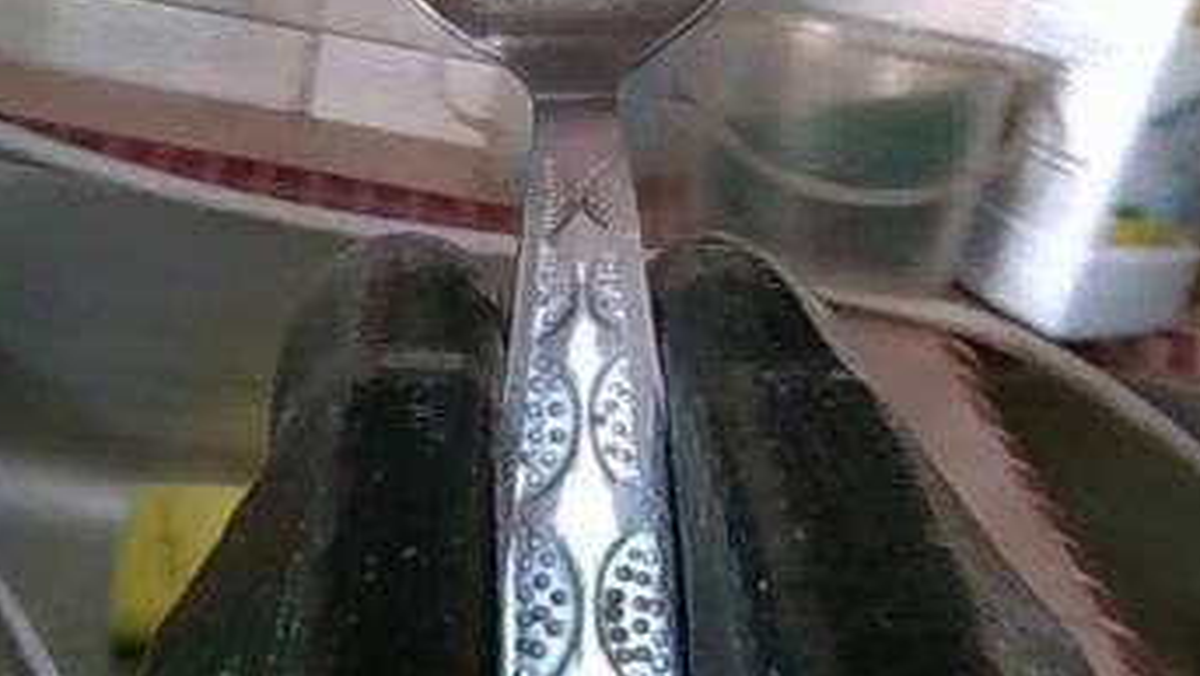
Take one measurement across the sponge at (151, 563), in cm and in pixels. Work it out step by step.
Actual size ~ 6.7 cm
Edge pixels: (109, 640), (196, 483)
Size in pixels = sqrt((196 - 109)**2 + (640 - 483)**2) = 179 px
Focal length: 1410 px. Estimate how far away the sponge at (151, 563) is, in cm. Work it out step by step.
Depth = focal length * actual size / size in pixels = 1410 * 6.7 / 179 = 52.8 cm
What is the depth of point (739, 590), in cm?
6.4
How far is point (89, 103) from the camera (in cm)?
54.8
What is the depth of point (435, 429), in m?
0.071
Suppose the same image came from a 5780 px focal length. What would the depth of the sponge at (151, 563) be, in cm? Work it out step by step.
Depth = focal length * actual size / size in pixels = 5780 * 6.7 / 179 = 216.3 cm
